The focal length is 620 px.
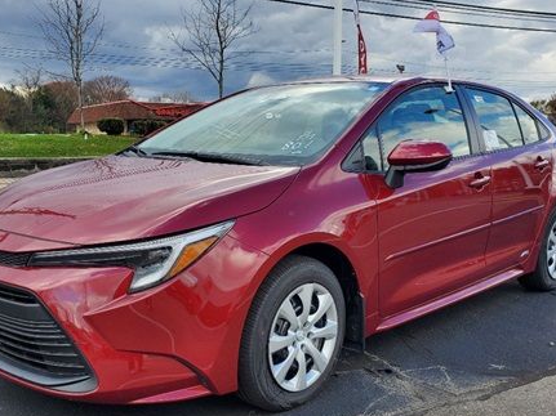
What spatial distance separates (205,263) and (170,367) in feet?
1.50

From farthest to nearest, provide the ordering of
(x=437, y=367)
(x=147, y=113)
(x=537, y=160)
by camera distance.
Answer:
(x=147, y=113) > (x=537, y=160) > (x=437, y=367)

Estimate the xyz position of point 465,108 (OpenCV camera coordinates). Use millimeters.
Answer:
(1256, -664, 4280)

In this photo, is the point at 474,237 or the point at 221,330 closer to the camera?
the point at 221,330

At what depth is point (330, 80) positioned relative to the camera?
4129 mm

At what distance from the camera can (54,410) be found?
287 cm

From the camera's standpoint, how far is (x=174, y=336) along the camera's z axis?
2512mm

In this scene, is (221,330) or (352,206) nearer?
(221,330)

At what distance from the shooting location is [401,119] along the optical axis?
3.73 m

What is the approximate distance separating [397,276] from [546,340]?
4.31 ft

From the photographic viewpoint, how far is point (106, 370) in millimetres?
2436

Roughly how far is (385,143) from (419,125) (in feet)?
1.41

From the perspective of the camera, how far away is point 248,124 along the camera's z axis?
12.7 feet

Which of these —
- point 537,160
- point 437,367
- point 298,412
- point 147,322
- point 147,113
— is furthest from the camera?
point 147,113

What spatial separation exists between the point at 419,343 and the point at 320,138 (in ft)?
4.94

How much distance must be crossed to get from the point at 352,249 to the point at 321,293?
11.4 inches

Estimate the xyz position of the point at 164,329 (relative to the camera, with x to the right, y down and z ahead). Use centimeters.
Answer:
(-46, 49, 249)

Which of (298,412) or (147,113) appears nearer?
(298,412)

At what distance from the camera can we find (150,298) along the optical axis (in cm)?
244

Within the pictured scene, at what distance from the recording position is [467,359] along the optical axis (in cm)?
369

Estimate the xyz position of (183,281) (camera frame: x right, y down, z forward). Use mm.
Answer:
(-383, 299, 2509)

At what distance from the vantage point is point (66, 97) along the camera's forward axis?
52531 millimetres

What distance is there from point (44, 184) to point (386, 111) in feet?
6.29
